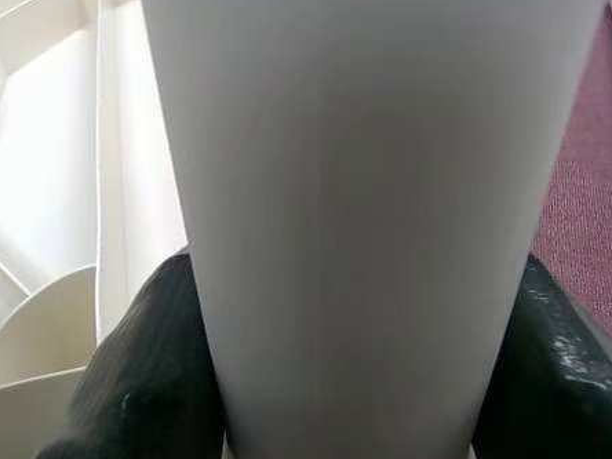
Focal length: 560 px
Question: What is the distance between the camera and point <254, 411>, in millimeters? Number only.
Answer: 65

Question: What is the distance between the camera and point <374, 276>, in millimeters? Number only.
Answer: 53

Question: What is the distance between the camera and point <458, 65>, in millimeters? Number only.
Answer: 54

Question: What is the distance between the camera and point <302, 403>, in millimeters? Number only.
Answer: 61

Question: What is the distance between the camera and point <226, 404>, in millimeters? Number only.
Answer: 67

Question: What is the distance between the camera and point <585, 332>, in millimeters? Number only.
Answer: 62

